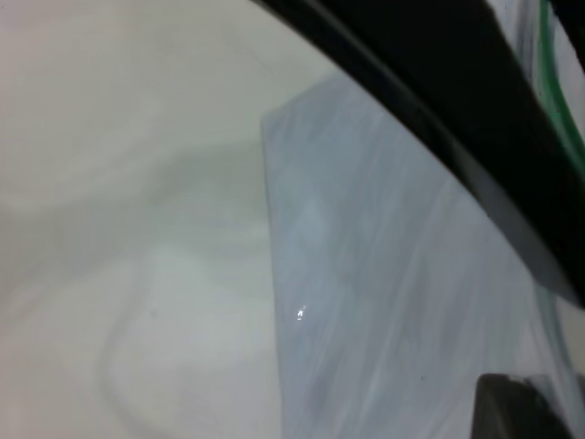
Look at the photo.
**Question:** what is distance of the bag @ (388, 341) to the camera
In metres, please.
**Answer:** 0.308 m

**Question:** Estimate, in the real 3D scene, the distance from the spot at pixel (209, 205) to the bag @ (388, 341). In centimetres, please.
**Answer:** 13.2 cm

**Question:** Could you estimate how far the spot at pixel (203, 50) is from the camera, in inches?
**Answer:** 17.3 in

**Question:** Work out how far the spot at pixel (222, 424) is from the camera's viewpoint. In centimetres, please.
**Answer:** 31.0 cm

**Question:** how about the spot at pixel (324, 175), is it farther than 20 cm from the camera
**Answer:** yep

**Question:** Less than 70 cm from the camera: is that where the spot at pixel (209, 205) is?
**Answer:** yep

